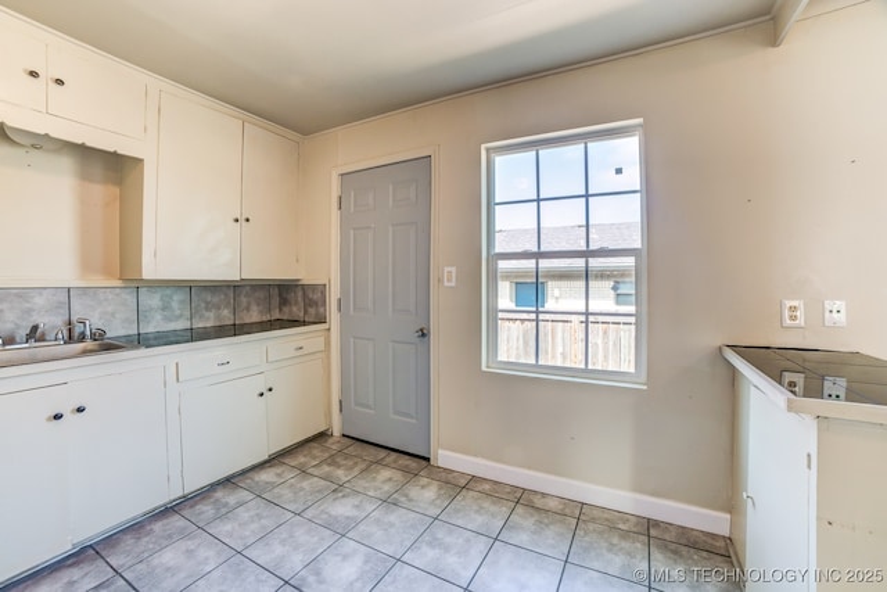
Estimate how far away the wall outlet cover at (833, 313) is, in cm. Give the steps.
Edges: (835, 300), (835, 327)
True span ≈ 11.5 cm
Apparent span = 327 - 300 = 27 px
Focal length ≈ 360 px
Depth = focal length · true span / apparent span = 360 · 11.5 / 27 = 153.3 cm
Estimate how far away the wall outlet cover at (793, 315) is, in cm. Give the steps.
Edges: (793, 299), (793, 327)
True span ≈ 12.5 cm
Apparent span = 327 - 299 = 28 px
Depth = focal length · true span / apparent span = 360 · 12.5 / 28 = 160.7 cm
